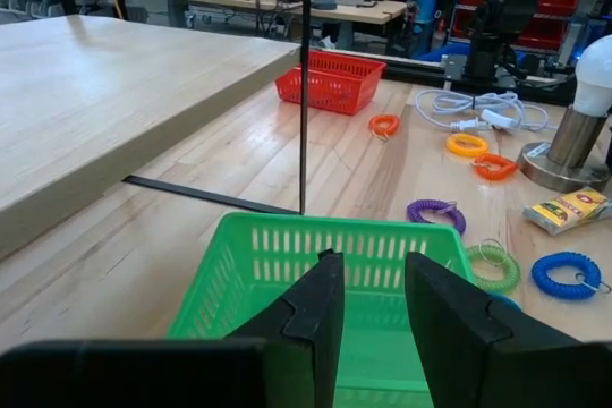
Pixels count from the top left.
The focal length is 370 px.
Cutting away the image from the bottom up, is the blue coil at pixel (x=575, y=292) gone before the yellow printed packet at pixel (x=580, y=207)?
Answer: yes
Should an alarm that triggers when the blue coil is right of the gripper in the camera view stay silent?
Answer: no
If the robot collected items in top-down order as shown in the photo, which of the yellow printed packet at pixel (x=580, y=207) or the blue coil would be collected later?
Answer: the blue coil
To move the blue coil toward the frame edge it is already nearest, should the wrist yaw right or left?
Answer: left
